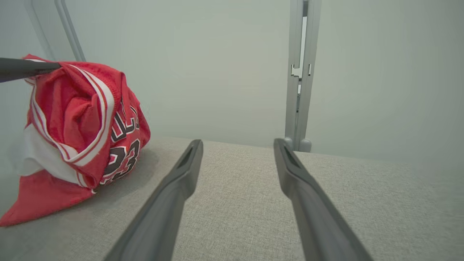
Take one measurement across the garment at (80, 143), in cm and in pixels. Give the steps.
Real size ≈ 20.8 cm
Edge pixels: (70, 206), (94, 63)
Size in the image = √((94 − 70)² + (206 − 63)²) = 145 px
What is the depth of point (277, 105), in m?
0.601
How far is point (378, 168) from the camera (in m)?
0.300
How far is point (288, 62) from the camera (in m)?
0.537
